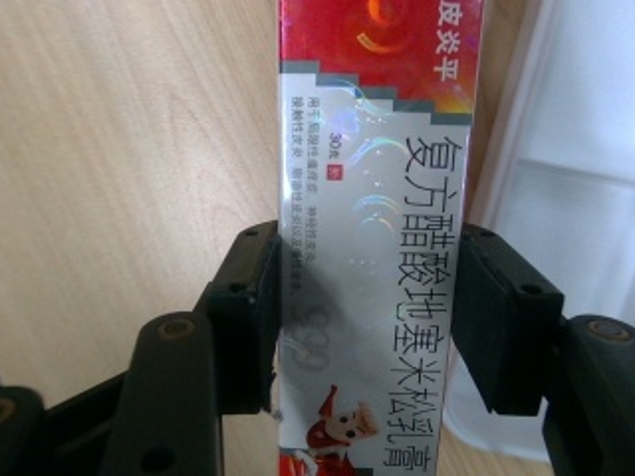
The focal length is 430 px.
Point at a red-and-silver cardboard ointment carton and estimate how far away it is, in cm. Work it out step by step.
Pixel: (378, 54)
Edge pixels: (282, 238), (459, 238)
Size in pixels = 459 − 282 = 177 px
True size ≈ 3.8 cm
Distance from the camera = focal length × true size / size in pixels = 430 × 3.8 / 177 = 9.2 cm
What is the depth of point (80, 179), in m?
0.176
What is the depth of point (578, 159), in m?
0.174
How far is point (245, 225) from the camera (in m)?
0.180
